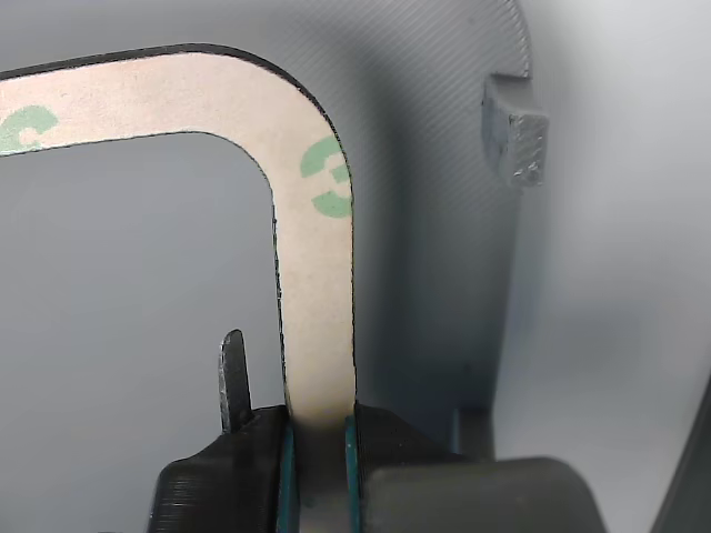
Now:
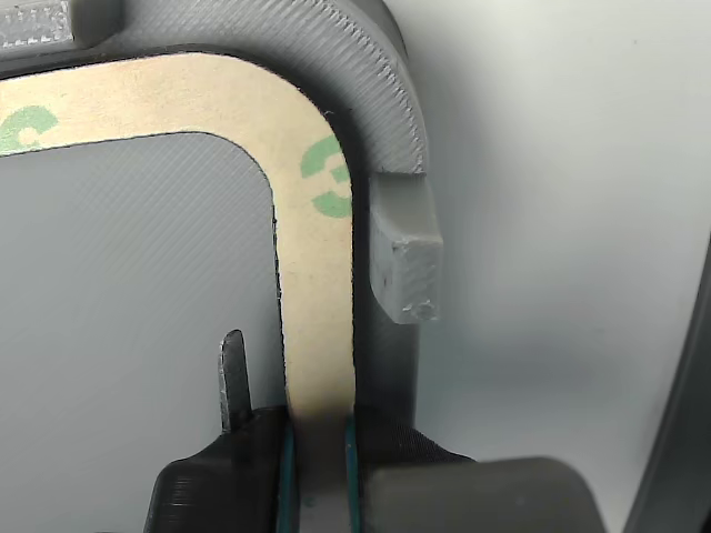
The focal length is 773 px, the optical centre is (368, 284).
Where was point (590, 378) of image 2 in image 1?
[658, 302]
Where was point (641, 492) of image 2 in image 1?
[700, 423]
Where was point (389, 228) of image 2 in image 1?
[505, 105]
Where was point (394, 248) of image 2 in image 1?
[511, 119]
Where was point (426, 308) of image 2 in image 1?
[534, 173]
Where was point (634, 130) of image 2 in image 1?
[700, 76]
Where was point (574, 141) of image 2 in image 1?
[649, 81]
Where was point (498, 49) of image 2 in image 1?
out of view
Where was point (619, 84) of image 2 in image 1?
[686, 35]
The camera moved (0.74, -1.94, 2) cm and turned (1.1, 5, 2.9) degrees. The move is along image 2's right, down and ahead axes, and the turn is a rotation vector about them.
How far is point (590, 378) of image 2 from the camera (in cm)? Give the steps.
Match in image 1: (658, 302)
Lens distortion: too large to triangulate
Depth by eye ≈ 19.5 cm
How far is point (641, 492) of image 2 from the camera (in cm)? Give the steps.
Match in image 1: (700, 423)
Lens distortion: too large to triangulate
Depth by eye ≈ 21.9 cm
